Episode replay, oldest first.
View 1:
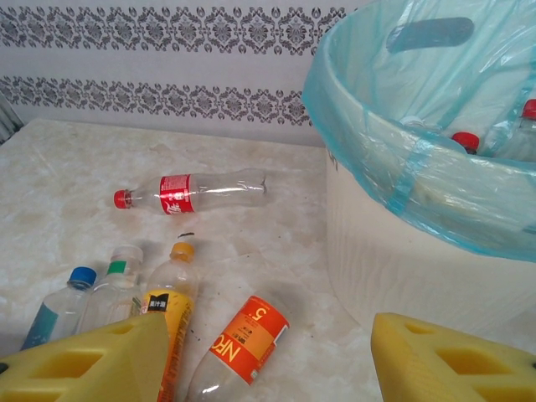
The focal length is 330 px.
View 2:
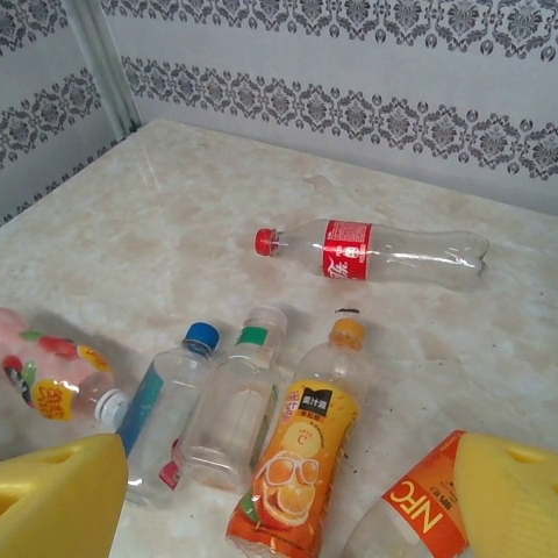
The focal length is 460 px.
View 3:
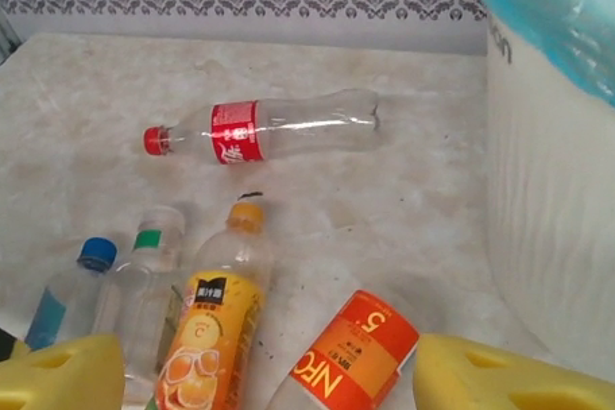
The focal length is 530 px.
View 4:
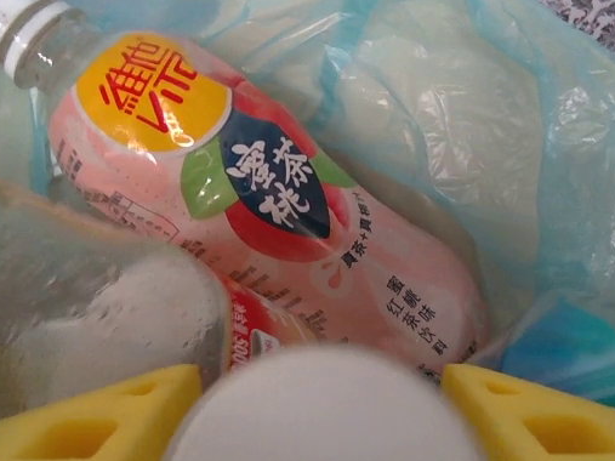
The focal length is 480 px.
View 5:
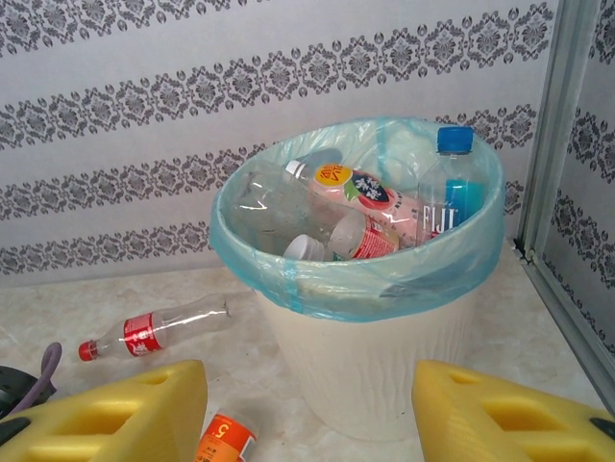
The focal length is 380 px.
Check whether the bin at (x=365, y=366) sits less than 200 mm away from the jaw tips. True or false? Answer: false
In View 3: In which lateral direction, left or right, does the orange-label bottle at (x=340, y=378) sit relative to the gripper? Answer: right
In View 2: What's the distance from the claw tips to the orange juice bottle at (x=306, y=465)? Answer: 243 mm
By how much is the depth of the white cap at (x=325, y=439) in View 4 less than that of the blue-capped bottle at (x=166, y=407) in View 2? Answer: 319 mm
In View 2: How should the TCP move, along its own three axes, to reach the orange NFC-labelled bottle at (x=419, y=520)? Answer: 83 mm to the right, 188 mm down, 125 mm forward
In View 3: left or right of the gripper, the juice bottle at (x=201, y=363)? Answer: left
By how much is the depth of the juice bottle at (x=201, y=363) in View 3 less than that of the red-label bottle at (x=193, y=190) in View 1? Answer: 149 mm
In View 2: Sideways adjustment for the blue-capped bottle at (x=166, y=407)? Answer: 102 mm to the left
